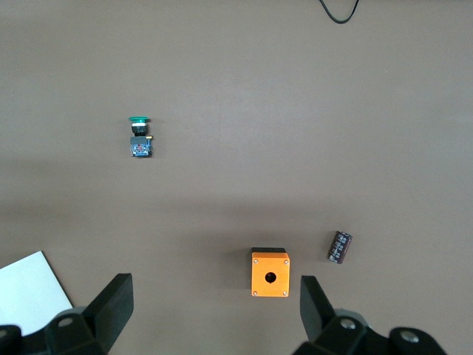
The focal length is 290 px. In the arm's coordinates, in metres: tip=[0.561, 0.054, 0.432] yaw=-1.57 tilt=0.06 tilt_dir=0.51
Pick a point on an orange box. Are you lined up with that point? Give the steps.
Orange box: at (270, 262)
Spot straight below the gripper: (237, 193)
Error right in the picture ~ 0.063 m
Error up in the picture ~ -0.127 m
Picture right, in the arm's axes = (cos(yaw), sin(yaw)) = (cos(-1.57), sin(-1.57)) = (0.001, -1.000)
Picture up, in the arm's axes = (-sin(yaw), cos(yaw)) = (1.000, 0.001)
Move = error right * picture right + error up * picture up = 0.063 * (0.001, -1.000) + (-0.127) * (1.000, 0.001) = (-0.127, -0.063) m
Goal = tip + move = (0.561, 0.054) + (-0.127, -0.063) = (0.434, -0.009) m
Distance to move = sqrt((-0.127)**2 + (-0.063)**2) = 0.142 m
Lined up (within 0.02 m)? 0.142 >= 0.02, so no
